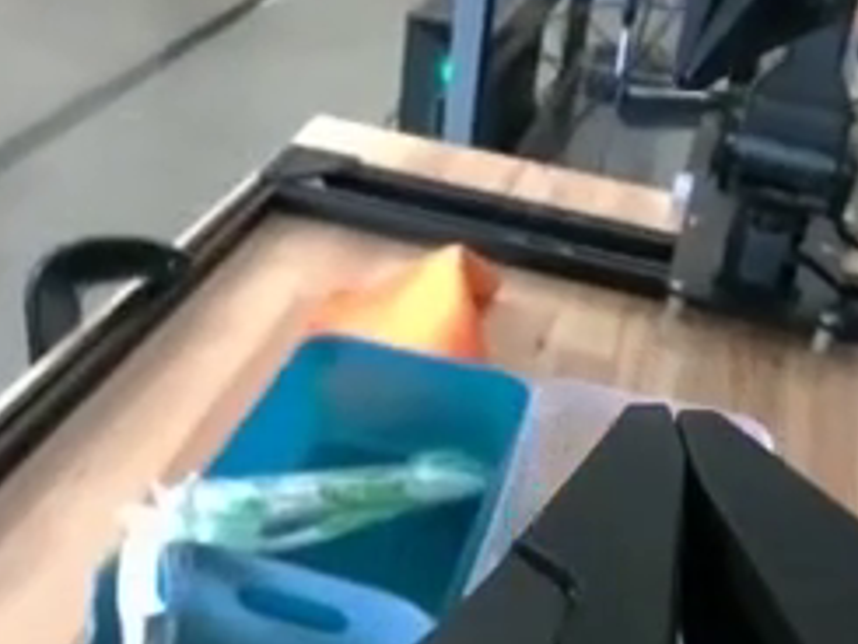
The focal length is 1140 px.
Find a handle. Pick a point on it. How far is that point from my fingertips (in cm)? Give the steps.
Where the fingertips would meet: at (672, 480), depth ≈ 11.0 cm
Handle: at (96, 260), depth ≈ 69.8 cm
Ahead = object depth - fingertip depth = 69.8 - 11.0 = 58.8 cm
Right of the fingertips ≈ -30.1 cm
Down from the fingertips ≈ -3.2 cm
Straight-line distance = sqrt(ahead^2 + right^2 + down^2) = sqrt(58.8^2 + (-30.1)^2 + (-3.2)^2) = 66.1 cm
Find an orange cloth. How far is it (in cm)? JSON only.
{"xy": [414, 309], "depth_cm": 66.4}
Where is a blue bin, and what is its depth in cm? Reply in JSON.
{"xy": [362, 407], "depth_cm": 62.7}
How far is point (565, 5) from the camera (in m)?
2.810
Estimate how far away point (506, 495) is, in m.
0.540
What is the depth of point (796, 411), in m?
0.732
